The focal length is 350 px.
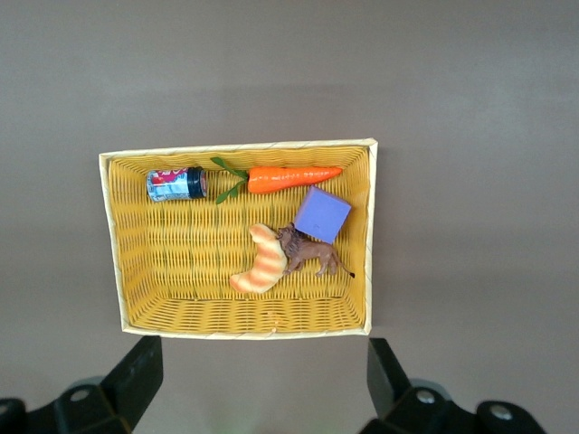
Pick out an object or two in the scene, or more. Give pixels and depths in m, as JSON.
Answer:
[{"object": "yellow basket", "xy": [234, 148], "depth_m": 0.480}]

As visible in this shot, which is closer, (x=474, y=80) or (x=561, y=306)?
(x=474, y=80)

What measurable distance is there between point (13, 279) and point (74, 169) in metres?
0.228

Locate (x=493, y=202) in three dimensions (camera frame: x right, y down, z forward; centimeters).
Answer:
(31.6, -2.4, 54.4)

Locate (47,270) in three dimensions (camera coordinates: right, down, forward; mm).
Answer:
(-416, 89, 590)

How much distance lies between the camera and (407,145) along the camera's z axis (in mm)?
534

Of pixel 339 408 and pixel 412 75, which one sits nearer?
pixel 412 75

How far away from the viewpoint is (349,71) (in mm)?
518

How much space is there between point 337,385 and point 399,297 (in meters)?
0.190

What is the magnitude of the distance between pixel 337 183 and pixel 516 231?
11.56 inches

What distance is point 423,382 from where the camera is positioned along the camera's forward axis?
598 mm

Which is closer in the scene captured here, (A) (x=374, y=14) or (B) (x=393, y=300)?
(A) (x=374, y=14)

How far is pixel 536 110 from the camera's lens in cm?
51.9

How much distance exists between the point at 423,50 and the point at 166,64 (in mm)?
383

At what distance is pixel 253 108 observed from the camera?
0.533 meters

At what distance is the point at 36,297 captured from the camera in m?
0.600

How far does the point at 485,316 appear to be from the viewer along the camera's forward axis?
0.575 m

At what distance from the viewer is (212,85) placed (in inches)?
20.81
